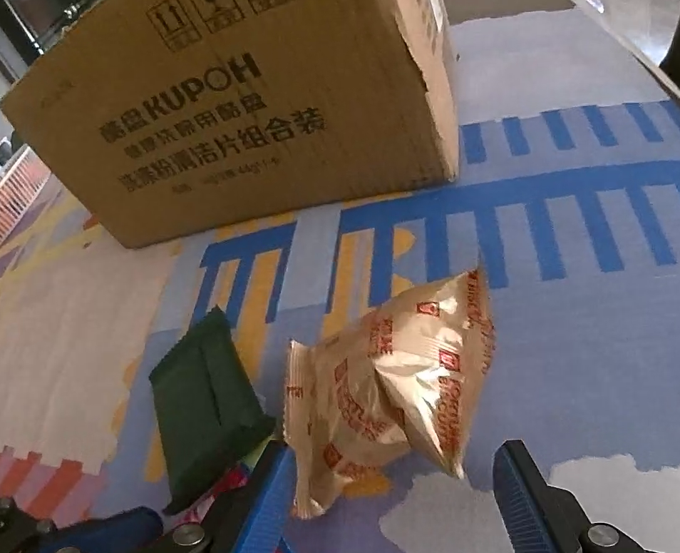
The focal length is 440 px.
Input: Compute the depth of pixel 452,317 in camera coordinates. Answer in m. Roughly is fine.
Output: about 0.12 meters
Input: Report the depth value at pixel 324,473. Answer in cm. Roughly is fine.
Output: about 12 centimeters
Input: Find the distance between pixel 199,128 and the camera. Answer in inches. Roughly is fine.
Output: about 8 inches
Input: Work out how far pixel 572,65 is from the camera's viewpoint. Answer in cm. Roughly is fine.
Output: about 24 centimeters
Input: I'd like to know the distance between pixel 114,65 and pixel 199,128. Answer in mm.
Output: about 54 millimeters
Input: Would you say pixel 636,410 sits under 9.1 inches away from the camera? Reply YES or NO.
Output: YES
